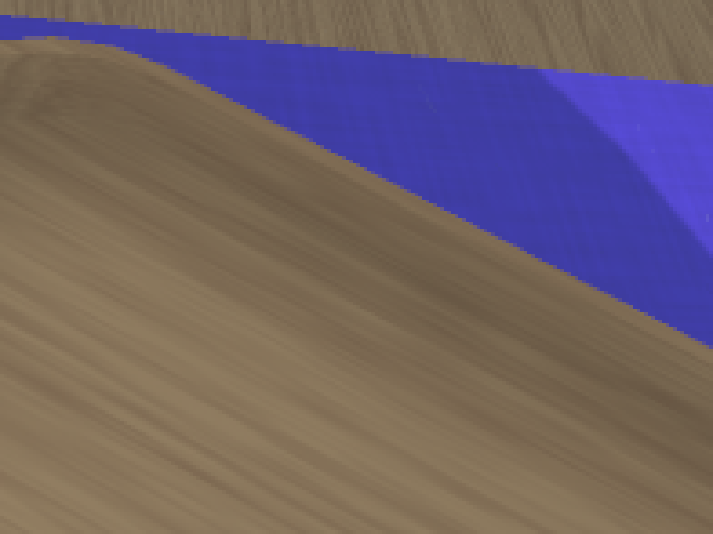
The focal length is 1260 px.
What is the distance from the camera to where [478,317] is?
1.022 feet

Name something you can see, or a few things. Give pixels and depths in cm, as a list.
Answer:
- tray (201, 532): 25.2 cm

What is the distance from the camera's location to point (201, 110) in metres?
0.294

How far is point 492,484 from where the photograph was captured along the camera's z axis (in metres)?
0.284

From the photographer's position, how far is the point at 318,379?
0.933 ft
